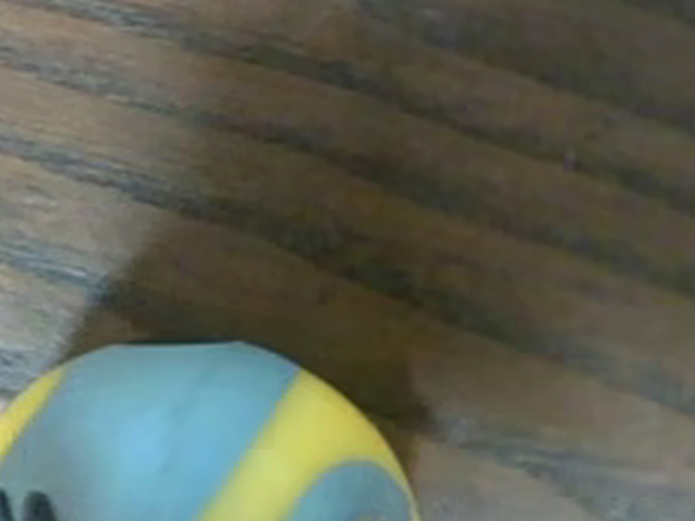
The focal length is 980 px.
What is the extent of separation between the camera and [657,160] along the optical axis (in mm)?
132

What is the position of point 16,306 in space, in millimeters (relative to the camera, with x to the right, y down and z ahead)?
(-46, 6, 130)

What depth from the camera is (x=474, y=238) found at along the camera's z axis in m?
0.132

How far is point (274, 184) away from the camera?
13.0cm

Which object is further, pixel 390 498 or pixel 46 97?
pixel 46 97

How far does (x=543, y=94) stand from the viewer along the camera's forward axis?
0.131 meters

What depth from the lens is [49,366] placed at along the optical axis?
0.130 metres

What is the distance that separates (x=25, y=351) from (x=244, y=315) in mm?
31

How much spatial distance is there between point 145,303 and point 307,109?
0.111ft

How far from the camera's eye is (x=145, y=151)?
5.10 inches

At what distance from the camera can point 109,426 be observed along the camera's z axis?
9.3 centimetres

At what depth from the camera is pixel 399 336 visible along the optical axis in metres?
0.132

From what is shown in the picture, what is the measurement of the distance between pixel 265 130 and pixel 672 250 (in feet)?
0.179

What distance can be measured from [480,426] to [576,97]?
1.75 inches

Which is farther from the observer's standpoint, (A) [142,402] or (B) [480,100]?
(B) [480,100]

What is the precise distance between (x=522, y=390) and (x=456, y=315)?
0.043 ft

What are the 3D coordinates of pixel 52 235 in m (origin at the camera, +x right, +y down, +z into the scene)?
(-0.041, -0.004, 0.130)

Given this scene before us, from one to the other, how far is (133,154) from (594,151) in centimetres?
6.0

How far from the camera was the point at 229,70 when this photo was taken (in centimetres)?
13.0

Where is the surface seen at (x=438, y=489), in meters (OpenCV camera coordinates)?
(0.012, 0.031, 0.133)
